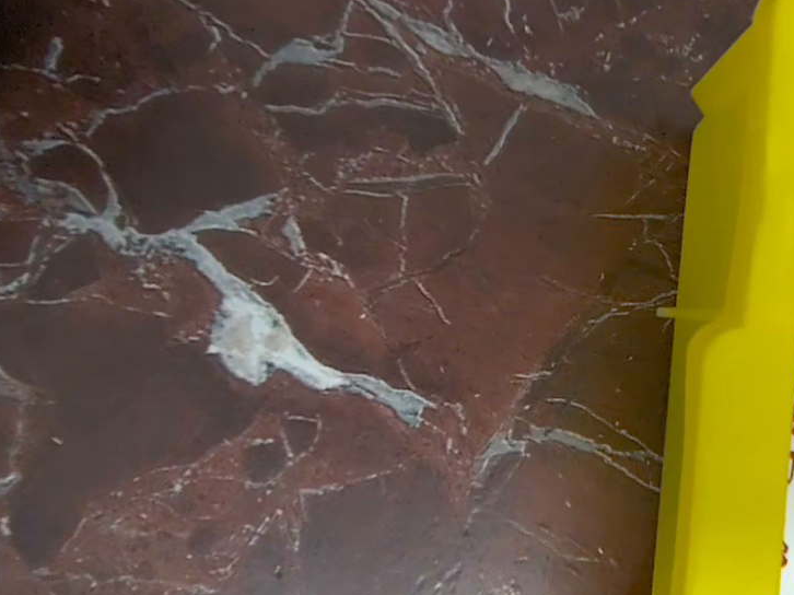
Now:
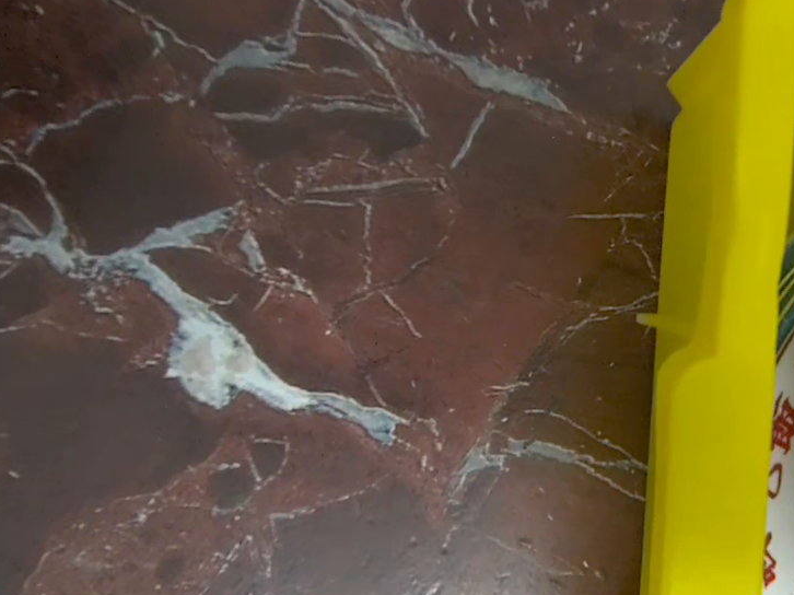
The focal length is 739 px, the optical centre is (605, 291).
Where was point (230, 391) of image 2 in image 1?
[267, 368]
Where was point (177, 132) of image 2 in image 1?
[229, 121]
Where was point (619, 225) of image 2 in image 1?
[641, 226]
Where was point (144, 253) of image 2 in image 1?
[193, 233]
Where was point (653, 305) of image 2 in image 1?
[672, 301]
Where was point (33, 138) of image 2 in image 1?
[93, 121]
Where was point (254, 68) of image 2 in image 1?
[303, 64]
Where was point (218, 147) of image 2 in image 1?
[266, 136]
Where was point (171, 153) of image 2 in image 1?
[222, 141]
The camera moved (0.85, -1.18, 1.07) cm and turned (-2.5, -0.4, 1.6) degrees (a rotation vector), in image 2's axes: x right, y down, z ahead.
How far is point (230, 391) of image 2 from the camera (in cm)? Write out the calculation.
Same point in image 1: (267, 368)
Lens distortion: small
Corrected for the turn = (267, 368) rotated by (2.5, 0.4, -1.6) degrees = (276, 345)
Shift in x = 276 - 230 = 46 px
Pixels from centre = 276 - 605 = -329 px
Depth = (focal length · move right - pixels from centre · move ahead) / shift = (739 · 0.85 - (-329) · 1.07) / 46 = (628.15 - (-352.03)) / 46 = 980.18 / 46 = 21.3 cm
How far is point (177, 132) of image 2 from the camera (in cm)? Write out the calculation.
Same point in image 1: (229, 121)
Lens distortion: small, but non-square pixels can throw off triangulation
Depth by eye ≈ 20.7 cm
